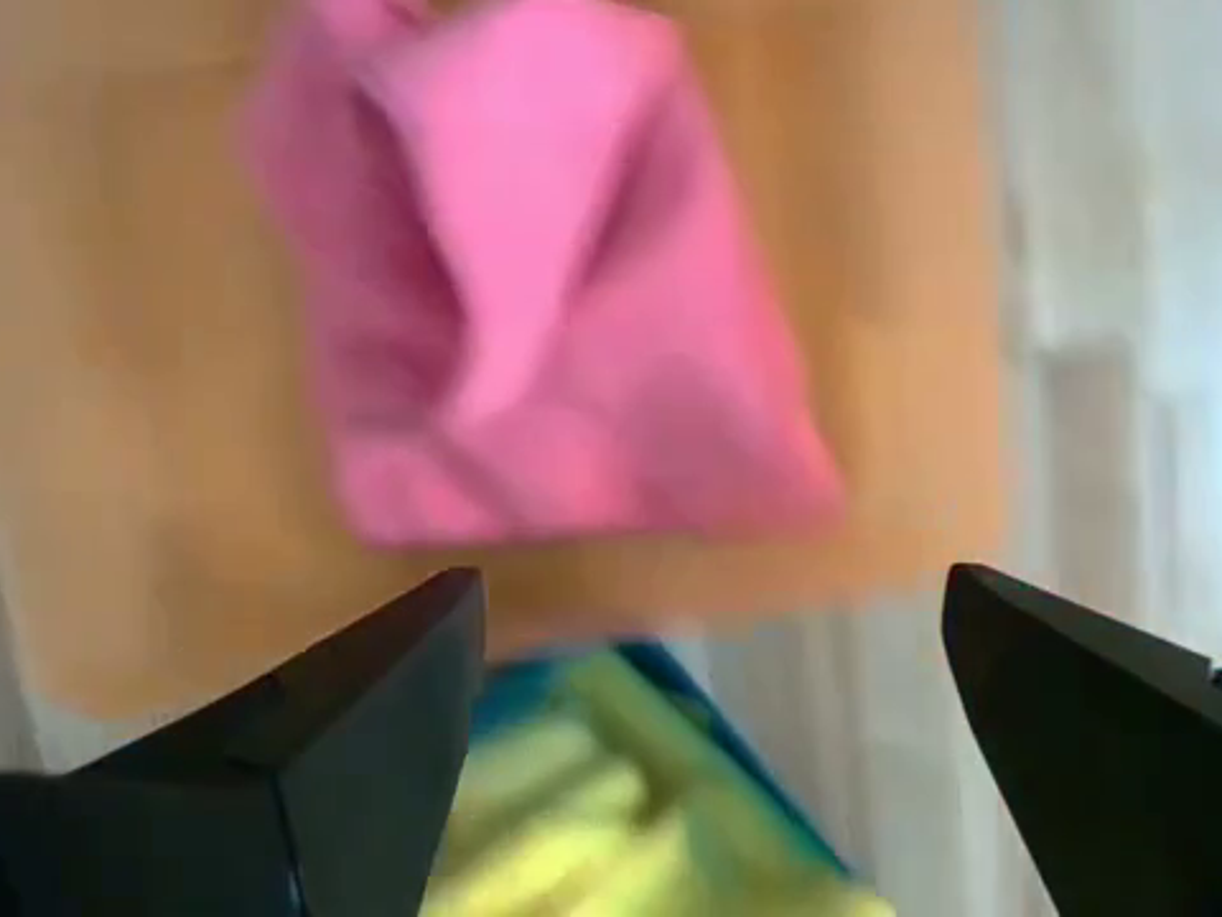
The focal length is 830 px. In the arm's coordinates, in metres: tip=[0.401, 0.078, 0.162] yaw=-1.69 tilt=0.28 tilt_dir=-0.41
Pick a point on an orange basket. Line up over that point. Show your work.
Orange basket: at (100, 360)
Going straight down, the gripper lands at: (640, 474)
Gap right in the picture ≈ -0.167 m
Gap up in the picture ≈ 0.036 m
Picture right, in the arm's axes = (cos(yaw), sin(yaw)) = (cos(-1.69), sin(-1.69)) = (-0.119, -0.993)
Picture up, in the arm's axes = (-sin(yaw), cos(yaw)) = (0.993, -0.119)
Move = gap right × picture right + gap up × picture up = -0.167 × (-0.119, -0.993) + 0.036 × (0.993, -0.119) = (0.056, 0.162) m
Goal = tip + move = (0.401, 0.078) + (0.056, 0.162) = (0.457, 0.240) m
Length of the move = √(0.056² + 0.162²) = 0.171 m
Lined up before the move (within 0.02 m)? 0.171 ≥ 0.02, so no
